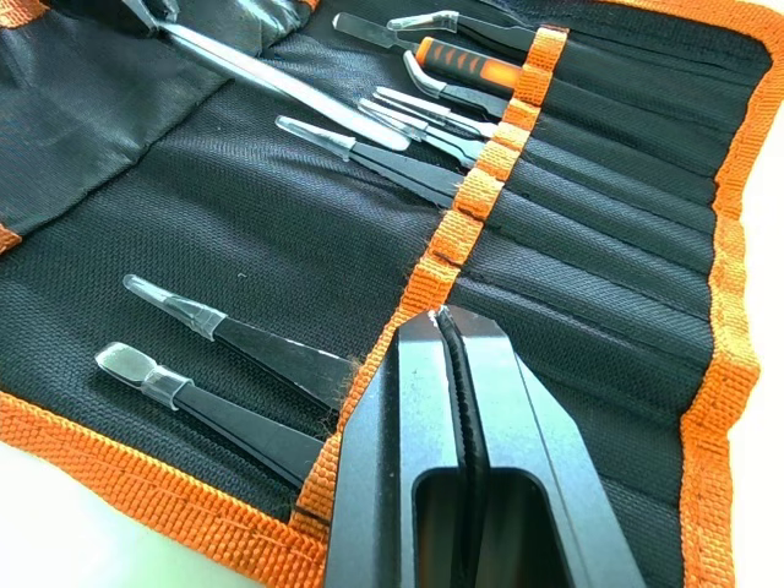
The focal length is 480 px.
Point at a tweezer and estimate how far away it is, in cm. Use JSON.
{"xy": [282, 447], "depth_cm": 9.0}
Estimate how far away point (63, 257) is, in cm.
11.1
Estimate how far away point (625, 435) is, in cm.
9.8
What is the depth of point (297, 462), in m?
0.09
